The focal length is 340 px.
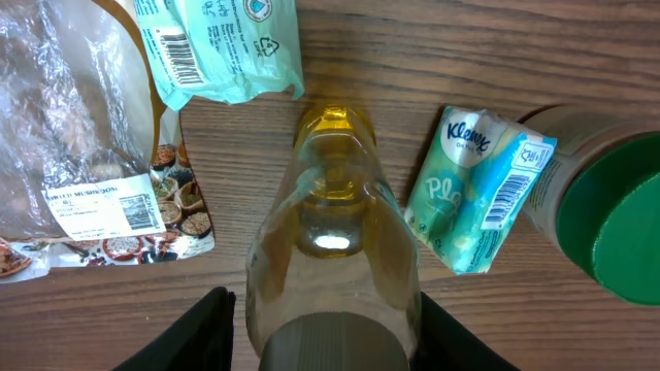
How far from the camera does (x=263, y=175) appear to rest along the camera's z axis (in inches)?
8.01

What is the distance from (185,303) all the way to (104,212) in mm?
100

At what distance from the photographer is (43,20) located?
141 millimetres

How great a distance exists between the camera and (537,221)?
15.8 centimetres

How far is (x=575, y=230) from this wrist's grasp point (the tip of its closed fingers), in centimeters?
10.7

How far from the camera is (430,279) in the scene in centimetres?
23.5

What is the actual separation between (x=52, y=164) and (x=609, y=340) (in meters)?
0.388

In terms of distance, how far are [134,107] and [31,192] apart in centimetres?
6.6

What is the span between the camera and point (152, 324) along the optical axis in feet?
0.839

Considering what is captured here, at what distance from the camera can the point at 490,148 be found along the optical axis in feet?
0.493

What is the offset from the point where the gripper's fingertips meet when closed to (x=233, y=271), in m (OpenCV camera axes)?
(-0.065, 0.026, 0.139)

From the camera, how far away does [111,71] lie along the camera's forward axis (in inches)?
6.26

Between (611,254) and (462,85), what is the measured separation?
10.3 centimetres

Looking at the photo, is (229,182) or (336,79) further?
(229,182)

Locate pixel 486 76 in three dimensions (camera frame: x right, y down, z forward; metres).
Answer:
(0.085, -0.058, 0.179)

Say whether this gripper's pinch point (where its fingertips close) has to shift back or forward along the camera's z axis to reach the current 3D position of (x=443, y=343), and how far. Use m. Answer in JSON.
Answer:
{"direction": "back", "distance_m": 0.030}

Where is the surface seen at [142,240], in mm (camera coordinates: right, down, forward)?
(-111, 34, 200)

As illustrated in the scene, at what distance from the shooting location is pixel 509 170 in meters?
0.145

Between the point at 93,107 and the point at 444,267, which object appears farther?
the point at 444,267

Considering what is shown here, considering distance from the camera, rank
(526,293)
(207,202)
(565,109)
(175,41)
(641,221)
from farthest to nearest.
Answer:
(526,293)
(207,202)
(565,109)
(175,41)
(641,221)

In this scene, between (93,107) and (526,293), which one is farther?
(526,293)

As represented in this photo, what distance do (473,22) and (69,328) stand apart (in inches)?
13.72

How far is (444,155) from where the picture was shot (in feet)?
0.570

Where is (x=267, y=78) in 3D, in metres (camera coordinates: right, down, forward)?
(-0.029, -0.051, 0.160)

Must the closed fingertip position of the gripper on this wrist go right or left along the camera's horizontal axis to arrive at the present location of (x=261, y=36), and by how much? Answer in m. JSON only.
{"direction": "left", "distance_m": 0.029}

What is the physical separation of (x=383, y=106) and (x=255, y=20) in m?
0.080

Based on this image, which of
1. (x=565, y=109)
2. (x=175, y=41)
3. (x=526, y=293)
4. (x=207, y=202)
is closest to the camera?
(x=175, y=41)
